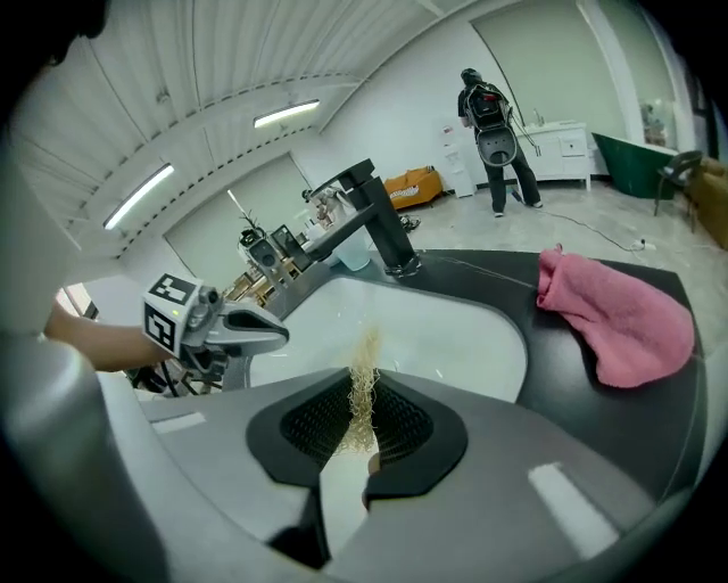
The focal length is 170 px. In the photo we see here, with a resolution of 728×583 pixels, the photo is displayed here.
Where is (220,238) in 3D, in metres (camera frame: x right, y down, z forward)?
(-3.212, -1.040, 3.089)

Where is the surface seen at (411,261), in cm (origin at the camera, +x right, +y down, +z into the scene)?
(8.1, -4.2, 29.2)

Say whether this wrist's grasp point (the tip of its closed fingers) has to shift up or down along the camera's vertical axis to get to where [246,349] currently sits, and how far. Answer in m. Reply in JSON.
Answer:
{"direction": "down", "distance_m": 0.028}

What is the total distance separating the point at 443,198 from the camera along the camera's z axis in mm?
2945

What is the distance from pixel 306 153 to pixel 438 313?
5171 millimetres

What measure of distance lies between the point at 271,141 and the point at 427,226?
13.654 ft

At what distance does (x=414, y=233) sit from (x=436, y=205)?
104.6cm

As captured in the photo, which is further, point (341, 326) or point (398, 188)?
point (398, 188)

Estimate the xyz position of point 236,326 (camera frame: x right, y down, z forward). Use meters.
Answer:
(-0.196, 0.062, 0.222)

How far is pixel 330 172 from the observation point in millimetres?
4126

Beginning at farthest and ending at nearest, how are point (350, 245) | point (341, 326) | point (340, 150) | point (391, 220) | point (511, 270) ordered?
1. point (340, 150)
2. point (350, 245)
3. point (341, 326)
4. point (391, 220)
5. point (511, 270)

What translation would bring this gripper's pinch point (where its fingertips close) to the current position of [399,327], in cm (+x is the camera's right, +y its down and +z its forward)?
(5.3, 0.2, 11.1)

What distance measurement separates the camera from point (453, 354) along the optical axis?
0.491ft

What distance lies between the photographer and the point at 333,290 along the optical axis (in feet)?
1.354

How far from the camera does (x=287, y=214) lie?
3863mm

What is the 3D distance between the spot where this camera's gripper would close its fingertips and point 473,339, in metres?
0.121

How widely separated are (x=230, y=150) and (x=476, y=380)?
4466 mm

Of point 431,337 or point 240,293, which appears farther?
point 240,293

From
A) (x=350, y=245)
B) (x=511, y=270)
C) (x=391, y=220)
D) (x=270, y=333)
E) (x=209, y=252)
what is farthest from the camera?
(x=209, y=252)

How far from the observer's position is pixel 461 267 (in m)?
0.224

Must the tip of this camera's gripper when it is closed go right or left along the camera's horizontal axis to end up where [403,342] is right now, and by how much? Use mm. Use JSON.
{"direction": "right", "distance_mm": 53}

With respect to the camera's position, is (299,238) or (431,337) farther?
(299,238)

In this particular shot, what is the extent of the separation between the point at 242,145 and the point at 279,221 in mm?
1897

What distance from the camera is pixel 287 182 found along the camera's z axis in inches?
146.08

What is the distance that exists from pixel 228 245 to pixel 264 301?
5.345ft

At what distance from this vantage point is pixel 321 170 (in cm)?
399.2

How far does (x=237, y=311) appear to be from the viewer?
226 mm
